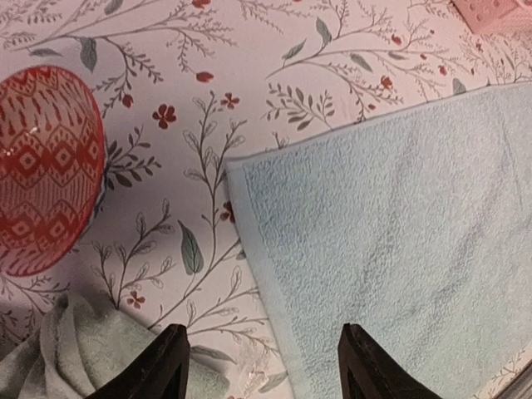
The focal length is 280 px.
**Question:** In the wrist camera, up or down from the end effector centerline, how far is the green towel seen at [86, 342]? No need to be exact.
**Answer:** Down by 35 millimetres.

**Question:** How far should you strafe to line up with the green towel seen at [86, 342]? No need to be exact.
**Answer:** Left by 95 millimetres.

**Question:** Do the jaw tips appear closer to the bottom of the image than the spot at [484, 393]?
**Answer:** No.

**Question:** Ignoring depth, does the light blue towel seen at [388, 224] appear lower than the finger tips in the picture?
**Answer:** No.

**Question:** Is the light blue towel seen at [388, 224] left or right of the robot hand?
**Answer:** Right.

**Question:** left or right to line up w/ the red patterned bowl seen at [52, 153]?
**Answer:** Left.

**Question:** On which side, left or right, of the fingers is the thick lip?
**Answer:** Left.

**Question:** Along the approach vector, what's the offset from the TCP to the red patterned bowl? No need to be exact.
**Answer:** ~89 millimetres.

